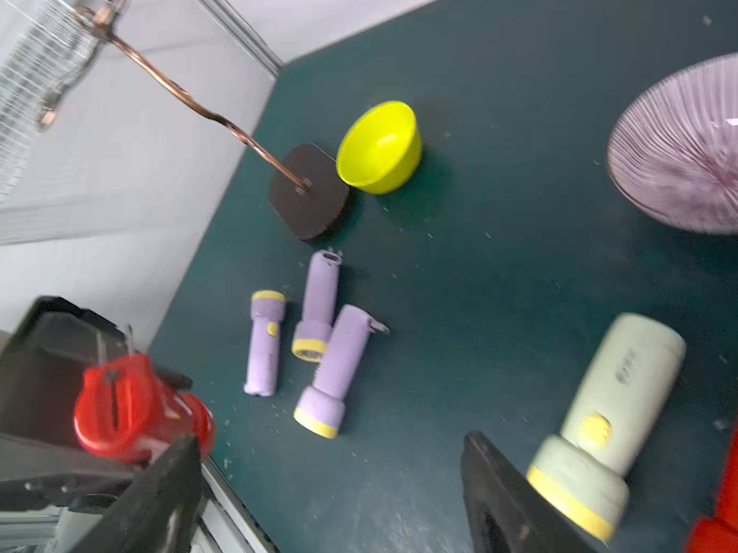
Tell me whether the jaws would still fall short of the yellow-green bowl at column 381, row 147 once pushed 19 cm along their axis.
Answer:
Yes
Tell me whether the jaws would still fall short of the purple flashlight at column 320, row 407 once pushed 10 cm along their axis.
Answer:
Yes
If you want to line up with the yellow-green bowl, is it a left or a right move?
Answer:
Right
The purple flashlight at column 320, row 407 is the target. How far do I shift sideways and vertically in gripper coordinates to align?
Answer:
Left by 0.6 cm and down by 19.8 cm
